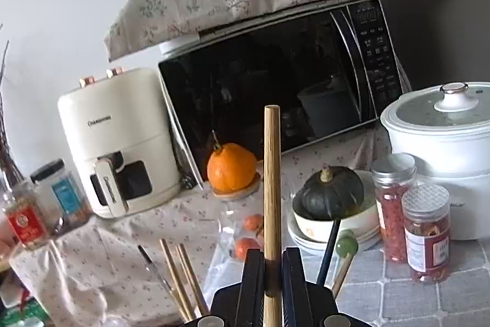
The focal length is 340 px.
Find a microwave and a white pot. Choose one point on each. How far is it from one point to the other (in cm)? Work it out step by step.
Microwave: pixel (322, 62), depth ≈ 60.8 cm
White pot: pixel (465, 134), depth ≈ 34.5 cm
Offset in the image plane ≈ 20.9 cm
Depth offset = 60.8 − 34.5 = 26.3 cm
Total distance = √(offset in the image plane² + depth offset²) = √(20.9² + 26.3²) = 33.6 cm
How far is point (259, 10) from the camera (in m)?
0.541
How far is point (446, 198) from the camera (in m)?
0.350
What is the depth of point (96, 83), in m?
0.584
